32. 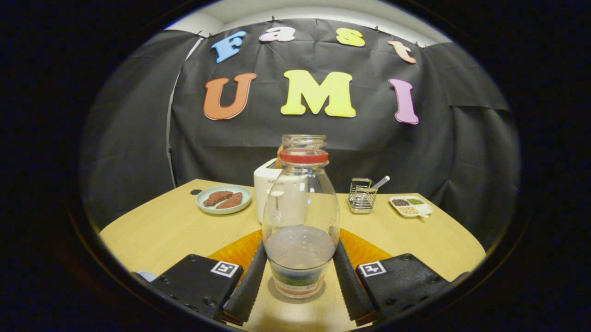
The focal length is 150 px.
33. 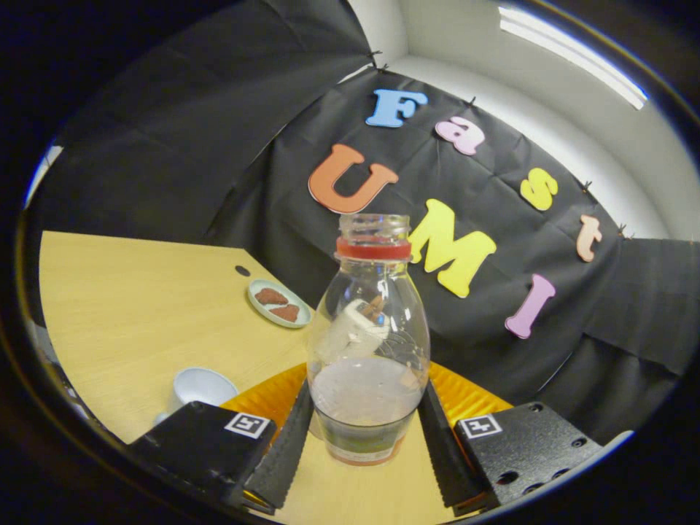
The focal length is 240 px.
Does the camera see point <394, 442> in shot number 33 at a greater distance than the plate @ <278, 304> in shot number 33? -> No.
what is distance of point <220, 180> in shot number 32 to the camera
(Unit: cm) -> Around 72.5 cm.
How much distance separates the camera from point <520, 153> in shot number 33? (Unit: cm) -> Around 82.7 cm.
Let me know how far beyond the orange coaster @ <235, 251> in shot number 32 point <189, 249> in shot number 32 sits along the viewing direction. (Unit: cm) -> Around 13.0 cm.
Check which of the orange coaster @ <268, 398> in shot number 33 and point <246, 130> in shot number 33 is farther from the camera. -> Point <246, 130> in shot number 33.
